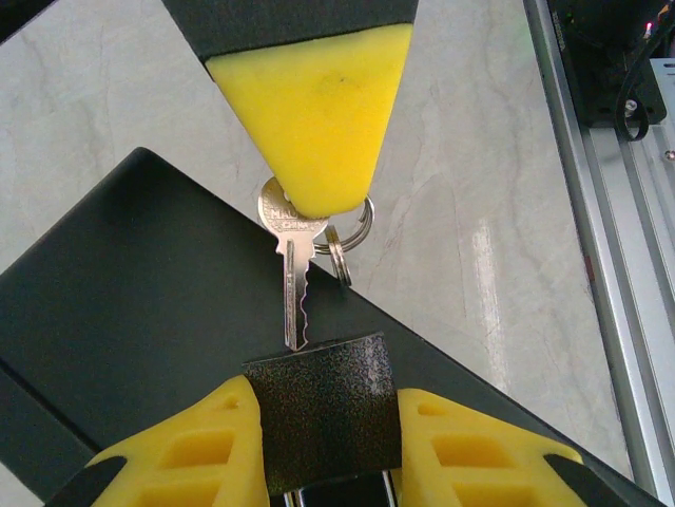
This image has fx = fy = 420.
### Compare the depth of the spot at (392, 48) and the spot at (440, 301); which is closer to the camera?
The spot at (392, 48)

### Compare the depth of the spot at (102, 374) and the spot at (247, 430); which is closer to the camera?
The spot at (247, 430)

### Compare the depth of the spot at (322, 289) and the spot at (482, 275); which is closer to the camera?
The spot at (322, 289)

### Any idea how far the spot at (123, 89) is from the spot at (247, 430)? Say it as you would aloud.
Thirty-six centimetres

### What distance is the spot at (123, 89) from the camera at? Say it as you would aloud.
Thirty-five centimetres

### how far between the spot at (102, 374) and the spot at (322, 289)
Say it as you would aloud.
Six centimetres

